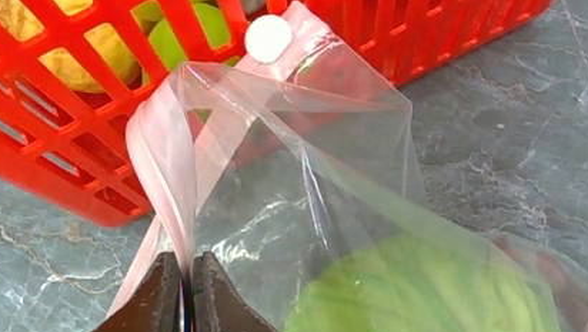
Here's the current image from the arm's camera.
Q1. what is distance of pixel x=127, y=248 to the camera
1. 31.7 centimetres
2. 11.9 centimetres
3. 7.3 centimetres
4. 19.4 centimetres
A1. 1.

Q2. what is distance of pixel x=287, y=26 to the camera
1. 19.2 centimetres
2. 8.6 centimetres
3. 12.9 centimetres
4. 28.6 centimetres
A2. 1.

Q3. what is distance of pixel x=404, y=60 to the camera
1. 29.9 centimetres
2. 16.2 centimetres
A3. 1.

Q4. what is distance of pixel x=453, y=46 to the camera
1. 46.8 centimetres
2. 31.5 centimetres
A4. 2.

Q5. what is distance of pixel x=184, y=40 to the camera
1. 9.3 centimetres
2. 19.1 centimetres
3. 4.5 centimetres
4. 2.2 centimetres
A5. 2.

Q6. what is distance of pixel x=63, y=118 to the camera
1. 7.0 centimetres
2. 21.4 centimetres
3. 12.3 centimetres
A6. 2.

